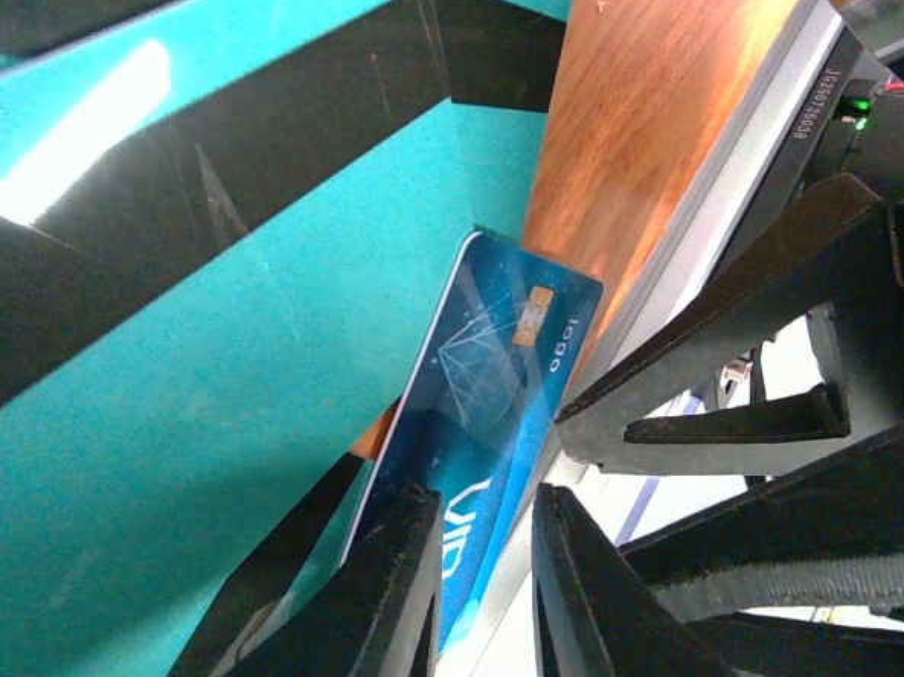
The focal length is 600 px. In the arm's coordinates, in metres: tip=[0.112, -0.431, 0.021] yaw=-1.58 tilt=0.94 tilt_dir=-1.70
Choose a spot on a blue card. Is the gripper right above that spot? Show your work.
Blue card: pixel (503, 345)
Going straight down, the gripper lands at: (433, 484)
Offset right in the image ≈ 0.019 m
Offset up in the image ≈ 0.018 m
Image right, in the arm's axes = (cos(yaw), sin(yaw)) = (cos(-1.58), sin(-1.58)) = (-0.009, -1.000)
Image up, in the arm's axes = (-sin(yaw), cos(yaw)) = (1.000, -0.009)
Move = offset right * image right + offset up * image up = 0.019 * (-0.009, -1.000) + 0.018 * (1.000, -0.009) = (0.018, -0.019) m
New position = tip + move = (0.112, -0.431) + (0.018, -0.019) = (0.130, -0.450) m
Length of the move = sqrt(0.018^2 + (-0.019)^2) = 0.026 m
Lined up (within 0.02 m)? 0.026 >= 0.02, so no
